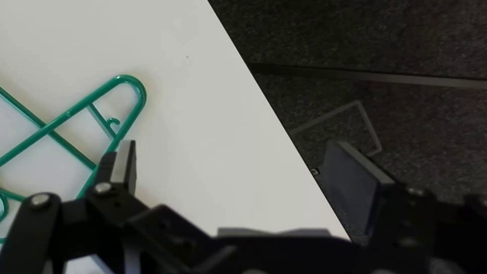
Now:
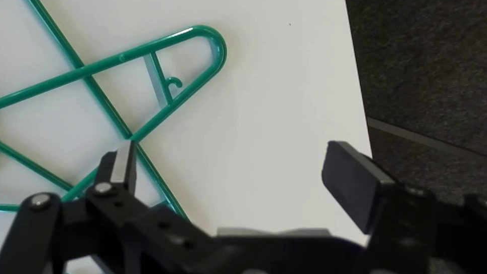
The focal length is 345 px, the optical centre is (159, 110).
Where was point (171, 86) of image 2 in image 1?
[112, 125]
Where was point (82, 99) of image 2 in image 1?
[53, 148]
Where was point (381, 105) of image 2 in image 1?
[386, 55]
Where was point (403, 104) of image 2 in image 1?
[410, 48]
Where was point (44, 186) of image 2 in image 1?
hidden
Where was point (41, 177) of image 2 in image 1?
hidden
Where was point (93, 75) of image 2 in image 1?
[55, 129]
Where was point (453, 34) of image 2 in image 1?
out of view
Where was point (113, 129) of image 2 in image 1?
[81, 165]
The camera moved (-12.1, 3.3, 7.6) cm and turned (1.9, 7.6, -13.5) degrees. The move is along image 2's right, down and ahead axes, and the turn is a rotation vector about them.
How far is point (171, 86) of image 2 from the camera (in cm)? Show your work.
In image 1: (112, 125)
Lens distortion: small
Without the rotation = (112, 125) rotated by (-1.9, -7.6, 13.5) degrees = (61, 120)
Shift in x = 61 - 171 = -110 px
Pixels from centre = 61 - 159 = -98 px
Depth = (focal length × move right - pixels from centre × move ahead) / shift = (345 × (-12.1) - (-98) × 7.6) / (-110) = (-4174.5 - (-744.8)) / (-110) = -3429.7 / (-110) = 31.2 cm
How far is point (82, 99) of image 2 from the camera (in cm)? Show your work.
In image 1: (53, 148)
Lens distortion: small
Without the rotation = (53, 148) rotated by (-1.9, -7.6, 13.5) degrees = (-7, 129)
Shift in x = -7 - 82 = -89 px
Pixels from centre = -7 - 159 = -166 px
Depth = (focal length × move right - pixels from centre × move ahead) / shift = (345 × (-12.1) - (-166) × 7.6) / (-89) = (-4174.5 - (-1261.6)) / (-89) = -2912.9 / (-89) = 32.7 cm
